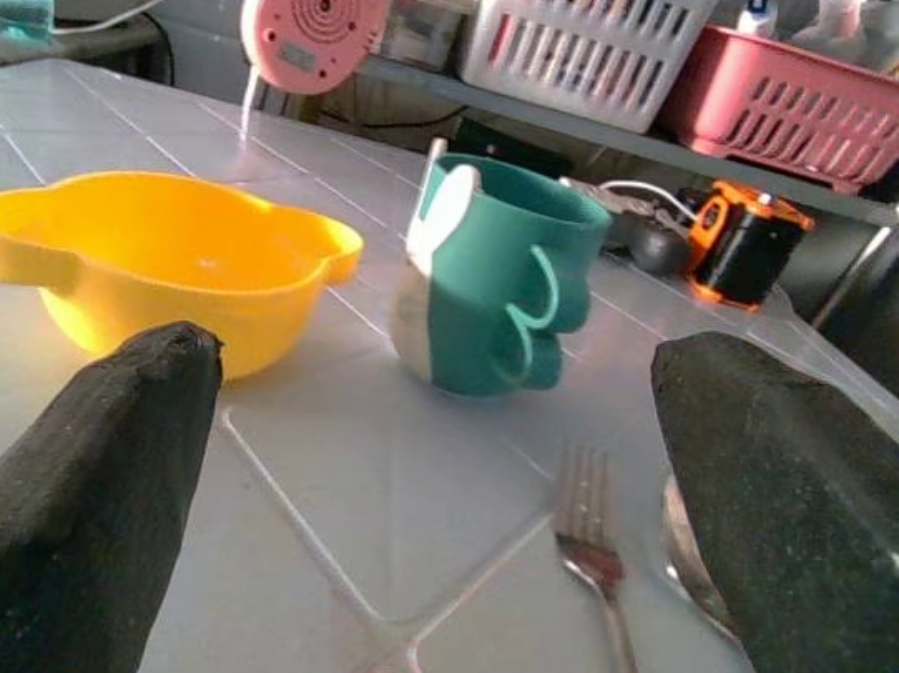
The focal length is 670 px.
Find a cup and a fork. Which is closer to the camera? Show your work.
Cup: at (492, 280), depth ≈ 26.6 cm
Fork: at (590, 544), depth ≈ 23.6 cm
Depths: 23.6 < 26.6
Closer to the camera: fork
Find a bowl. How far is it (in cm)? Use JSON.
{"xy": [170, 263], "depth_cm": 30.1}
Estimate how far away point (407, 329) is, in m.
0.299
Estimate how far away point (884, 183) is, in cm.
76.8
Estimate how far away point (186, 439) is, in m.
0.087
